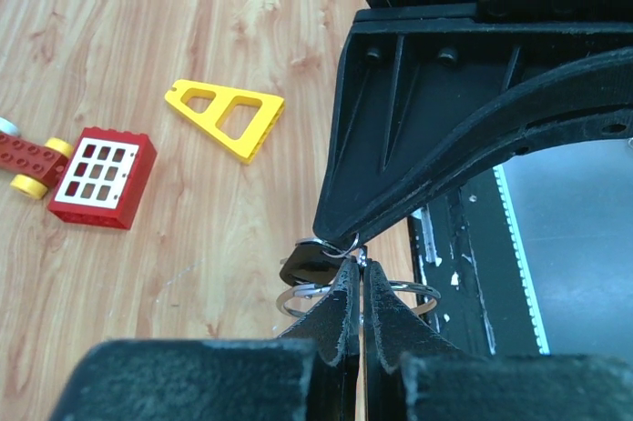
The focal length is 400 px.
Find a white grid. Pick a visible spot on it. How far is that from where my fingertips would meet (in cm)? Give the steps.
Where the fingertips would meet: at (362, 268), depth ~ 14.9 cm
White grid: at (92, 186), depth ~ 38.1 cm
Forward = object depth - fingertip depth = 38.1 - 14.9 = 23.2 cm
Right of the fingertips ~ -26.5 cm
Down from the fingertips ~ -5.2 cm
Distance = sqrt(forward**2 + right**2 + down**2) = sqrt(23.2**2 + (-26.5)**2 + (-5.2)**2) = 35.6 cm
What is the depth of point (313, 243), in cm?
16.2
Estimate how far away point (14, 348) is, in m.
0.34
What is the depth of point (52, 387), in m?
0.33
